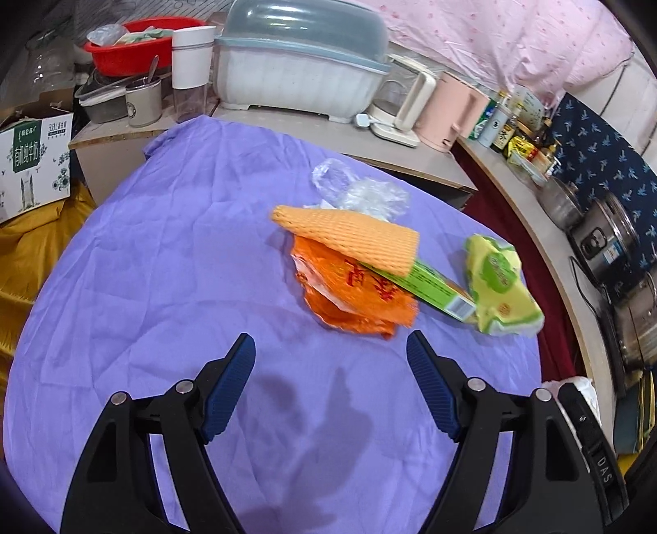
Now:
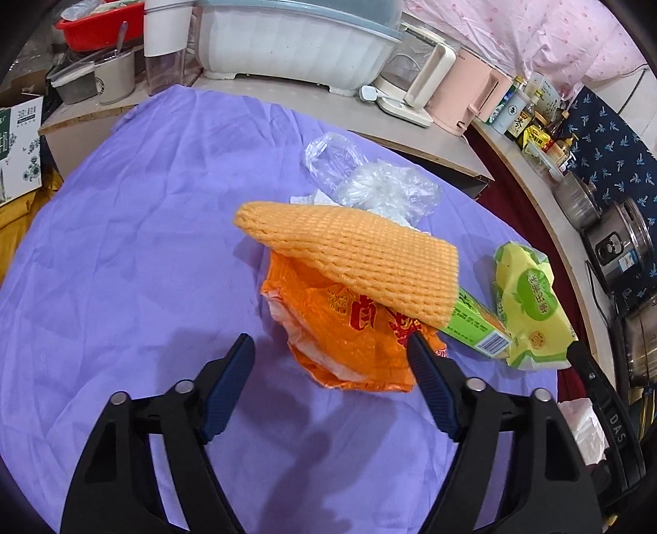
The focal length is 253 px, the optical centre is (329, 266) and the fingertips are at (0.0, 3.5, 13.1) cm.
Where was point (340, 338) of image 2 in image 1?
[340, 289]
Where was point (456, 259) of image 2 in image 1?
[417, 239]
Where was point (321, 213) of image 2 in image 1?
[326, 212]
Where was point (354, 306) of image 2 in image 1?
[349, 273]
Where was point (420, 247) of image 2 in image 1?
[390, 231]
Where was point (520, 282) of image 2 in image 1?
[484, 264]
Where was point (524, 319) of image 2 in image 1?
[491, 294]
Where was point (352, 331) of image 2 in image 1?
[348, 286]
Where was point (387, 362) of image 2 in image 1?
[371, 305]
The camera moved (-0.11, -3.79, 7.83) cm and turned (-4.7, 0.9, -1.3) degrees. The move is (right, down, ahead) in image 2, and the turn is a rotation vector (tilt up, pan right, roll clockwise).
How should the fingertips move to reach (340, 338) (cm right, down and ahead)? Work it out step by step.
Match in image 1: (340, 289)
Lens distortion: small
Corrected for the turn = (340, 289) rotated by (4.7, -0.9, 1.3) degrees = (336, 268)
Parallax in y = 268 - 338 = -70 px
Pixels from centre = 268 - 266 = 2 px
Depth = (focal length × move down - pixels from centre × move ahead) / parallax = (253 × (-3.79) - 2 × 7.83) / (-70) = (-958.87 - 15.66) / (-70) = -974.53 / (-70) = 13.9 cm
Right of the camera = (x - centre x) × depth / focal length = (340 - 329) × 13.9 / 253 = 0.6 cm
Down from the camera = (y - centre y) × depth / focal length = (338 - 266) × 13.9 / 253 = 4.0 cm
From the fingertips = (right, down, depth) - fingertips = (0.6, 4.0, 13.9) - (0.0, 3.5, 13.1) = (0.6, 0.5, 0.8) cm
If I closed now, would that point be between the fingertips? maybe
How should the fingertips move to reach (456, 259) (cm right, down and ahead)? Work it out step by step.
Match in image 1: (417, 239)
Lens distortion: too large to triangulate
Depth ≈ 14.7 cm
Right of the camera ≈ 8.1 cm
Down from the camera ≈ -0.4 cm
From the fingertips = (right, down, depth) - fingertips = (8.1, -0.4, 14.7) - (0.0, 3.5, 13.1) = (8.1, -3.9, 1.6) cm
If I closed now, would that point be between the fingertips? no
